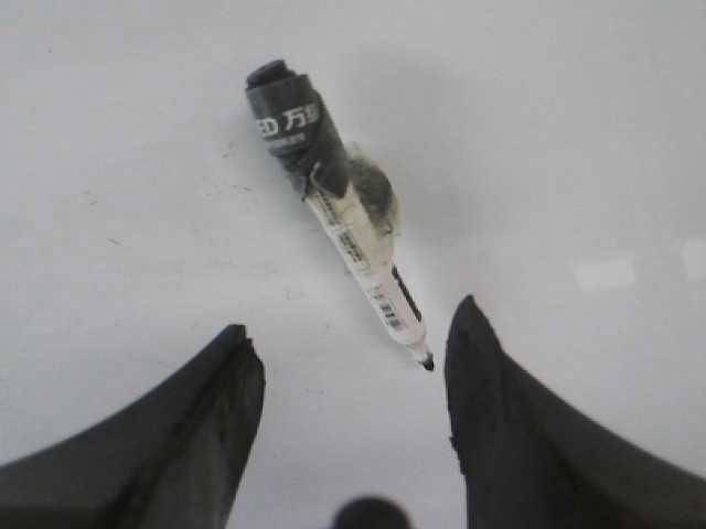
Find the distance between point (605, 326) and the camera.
approx. 23.5 centimeters
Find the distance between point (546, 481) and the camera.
approx. 7.4 centimeters
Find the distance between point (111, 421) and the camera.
approx. 8.1 centimeters
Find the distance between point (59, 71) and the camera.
approx. 18.4 centimeters
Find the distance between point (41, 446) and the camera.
approx. 28.6 centimeters
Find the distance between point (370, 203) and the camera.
approx. 19.0 centimeters
